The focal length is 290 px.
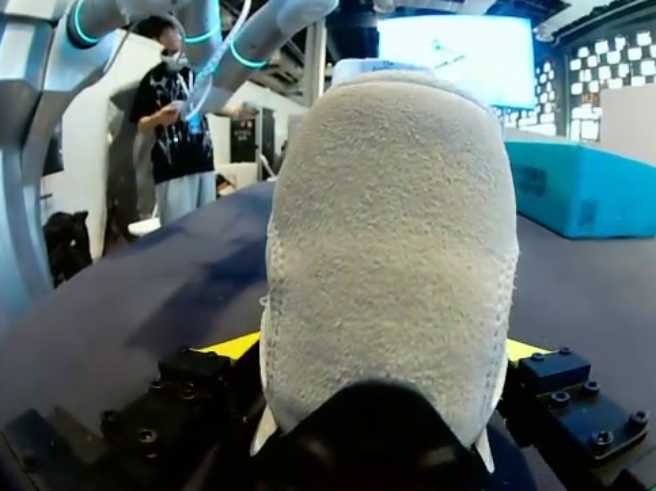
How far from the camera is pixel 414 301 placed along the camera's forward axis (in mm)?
55

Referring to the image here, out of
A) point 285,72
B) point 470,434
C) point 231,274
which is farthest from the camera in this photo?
point 285,72

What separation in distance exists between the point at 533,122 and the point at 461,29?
17.666ft

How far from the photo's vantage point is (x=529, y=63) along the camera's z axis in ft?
3.553

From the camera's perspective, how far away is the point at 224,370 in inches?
2.81

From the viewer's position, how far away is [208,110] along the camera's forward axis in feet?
1.913

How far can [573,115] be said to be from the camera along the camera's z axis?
386.1cm

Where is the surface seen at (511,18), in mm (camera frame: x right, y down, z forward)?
(1016, -1364, 1021)

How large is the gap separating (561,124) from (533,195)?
21.189 ft

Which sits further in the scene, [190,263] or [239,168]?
[239,168]

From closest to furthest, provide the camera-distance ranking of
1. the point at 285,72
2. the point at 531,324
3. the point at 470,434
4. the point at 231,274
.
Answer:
the point at 470,434
the point at 531,324
the point at 231,274
the point at 285,72

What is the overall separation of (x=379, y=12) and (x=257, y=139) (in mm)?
3607

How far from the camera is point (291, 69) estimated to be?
5717 millimetres

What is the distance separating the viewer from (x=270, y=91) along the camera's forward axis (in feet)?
17.676

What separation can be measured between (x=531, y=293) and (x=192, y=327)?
264mm

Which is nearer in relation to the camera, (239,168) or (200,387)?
(200,387)

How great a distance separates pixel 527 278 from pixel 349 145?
245 mm

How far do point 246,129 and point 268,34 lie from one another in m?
4.341

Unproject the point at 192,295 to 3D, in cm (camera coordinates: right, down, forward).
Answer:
(-11.6, 4.2, 22.0)

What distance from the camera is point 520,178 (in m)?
0.434

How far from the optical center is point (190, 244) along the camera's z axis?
337mm

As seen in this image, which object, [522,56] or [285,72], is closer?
[522,56]

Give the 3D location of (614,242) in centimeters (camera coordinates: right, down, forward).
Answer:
(43.6, 0.1, 27.4)
